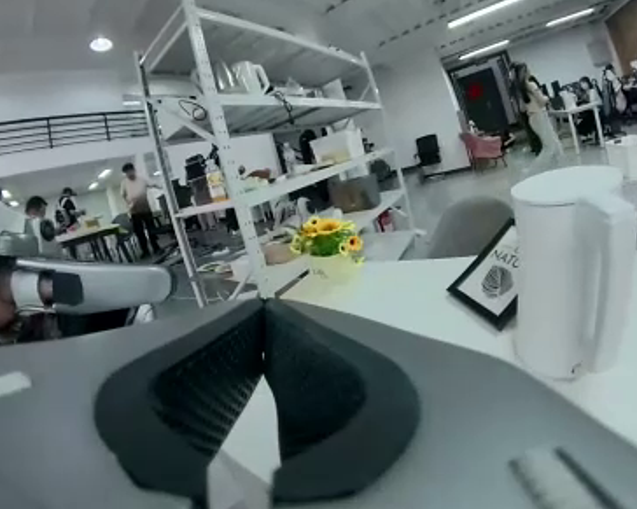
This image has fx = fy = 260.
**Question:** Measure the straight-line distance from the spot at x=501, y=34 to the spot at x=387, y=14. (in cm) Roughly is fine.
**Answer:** 289 centimeters

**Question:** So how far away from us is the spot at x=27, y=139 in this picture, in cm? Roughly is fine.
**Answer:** 288 centimeters

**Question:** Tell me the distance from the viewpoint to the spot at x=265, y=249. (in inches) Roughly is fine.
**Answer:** 50 inches

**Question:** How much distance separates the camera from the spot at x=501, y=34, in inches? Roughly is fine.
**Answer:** 142 inches

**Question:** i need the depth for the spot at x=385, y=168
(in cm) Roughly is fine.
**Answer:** 530 centimeters

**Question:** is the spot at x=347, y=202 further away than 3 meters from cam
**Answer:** no

